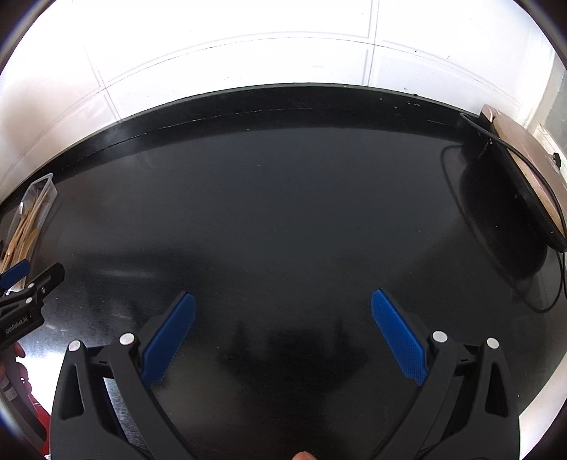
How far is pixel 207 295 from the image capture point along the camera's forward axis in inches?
7.03

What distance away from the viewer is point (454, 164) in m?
0.259

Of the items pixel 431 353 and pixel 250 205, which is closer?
pixel 431 353

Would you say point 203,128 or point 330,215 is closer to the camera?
point 330,215

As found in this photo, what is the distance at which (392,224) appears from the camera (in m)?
0.207

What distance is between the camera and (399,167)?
0.250 m

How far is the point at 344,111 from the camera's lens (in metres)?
0.320

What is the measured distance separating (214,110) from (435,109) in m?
0.414

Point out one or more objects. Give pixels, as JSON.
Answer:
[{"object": "black cable", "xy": [522, 155]}]

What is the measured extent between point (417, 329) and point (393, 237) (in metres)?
0.142

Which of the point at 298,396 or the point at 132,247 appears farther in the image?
the point at 132,247

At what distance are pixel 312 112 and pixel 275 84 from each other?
7.7 centimetres

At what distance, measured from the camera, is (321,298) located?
0.572ft

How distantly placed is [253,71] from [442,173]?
12.79 inches

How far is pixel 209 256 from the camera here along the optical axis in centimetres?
19.7

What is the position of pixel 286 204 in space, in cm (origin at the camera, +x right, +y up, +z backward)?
(0.3, 3.1, -22.4)

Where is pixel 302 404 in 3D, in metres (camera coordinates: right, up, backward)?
(0.015, -0.131, -0.131)

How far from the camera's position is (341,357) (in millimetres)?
149
